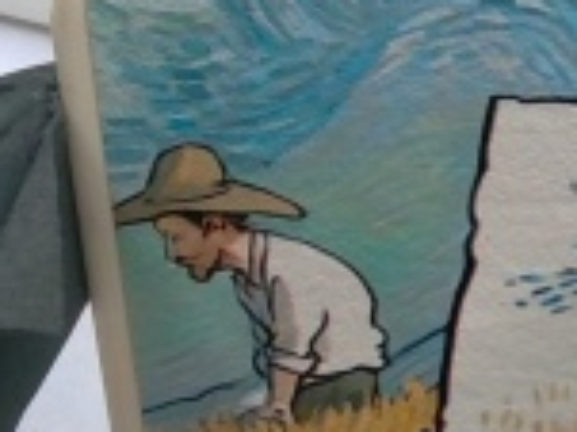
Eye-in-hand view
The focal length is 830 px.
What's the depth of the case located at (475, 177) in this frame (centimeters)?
7.5 cm
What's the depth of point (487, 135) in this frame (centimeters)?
7.4 cm
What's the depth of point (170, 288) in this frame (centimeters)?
8.2 cm
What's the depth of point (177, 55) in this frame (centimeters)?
7.5 cm
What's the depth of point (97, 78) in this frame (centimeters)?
7.7 cm
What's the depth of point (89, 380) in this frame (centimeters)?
19.7 cm
